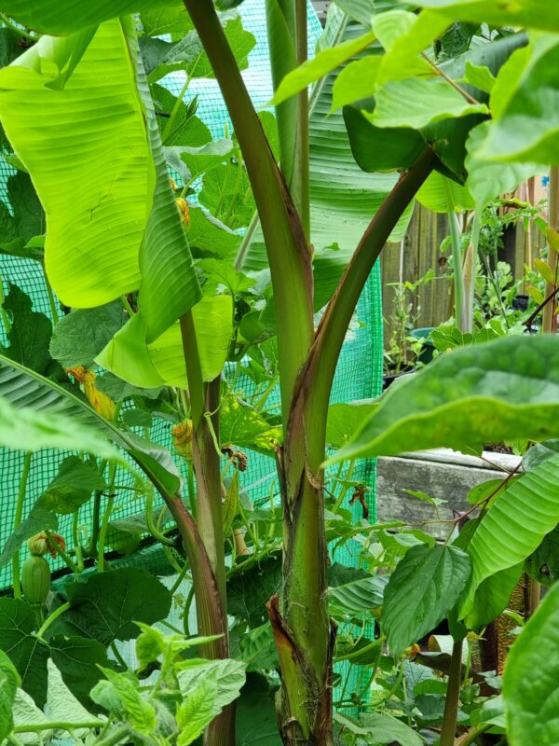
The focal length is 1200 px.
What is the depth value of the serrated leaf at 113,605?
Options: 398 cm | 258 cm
258 cm
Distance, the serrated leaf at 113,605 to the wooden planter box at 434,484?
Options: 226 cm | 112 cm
226 cm
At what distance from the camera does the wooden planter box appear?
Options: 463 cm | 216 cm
463 cm
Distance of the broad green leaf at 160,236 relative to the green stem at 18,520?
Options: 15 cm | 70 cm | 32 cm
70 cm
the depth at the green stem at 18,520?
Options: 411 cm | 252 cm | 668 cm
252 cm
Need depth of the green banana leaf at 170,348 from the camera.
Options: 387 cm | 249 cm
249 cm
